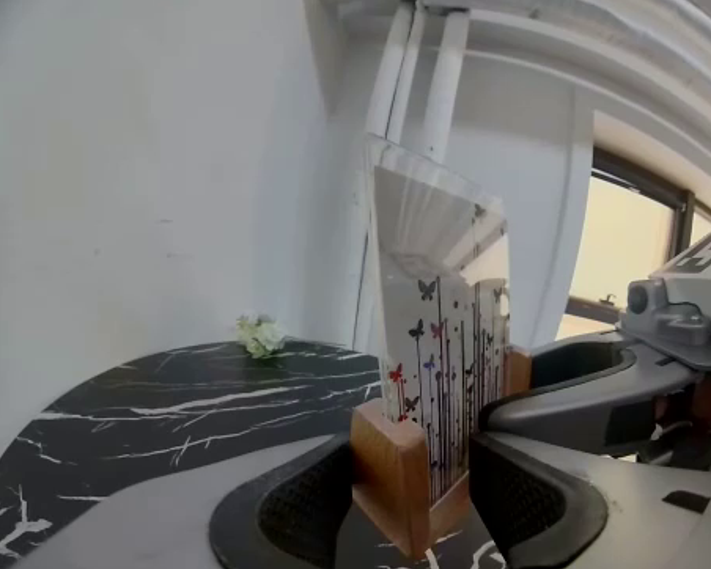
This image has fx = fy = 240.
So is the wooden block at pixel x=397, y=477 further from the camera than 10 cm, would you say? no
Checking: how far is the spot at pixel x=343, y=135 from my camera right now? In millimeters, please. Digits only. 930
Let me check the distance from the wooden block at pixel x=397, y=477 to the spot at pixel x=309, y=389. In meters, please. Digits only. 0.403
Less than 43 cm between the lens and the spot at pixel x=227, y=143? no
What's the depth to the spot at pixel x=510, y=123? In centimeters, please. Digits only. 72.7
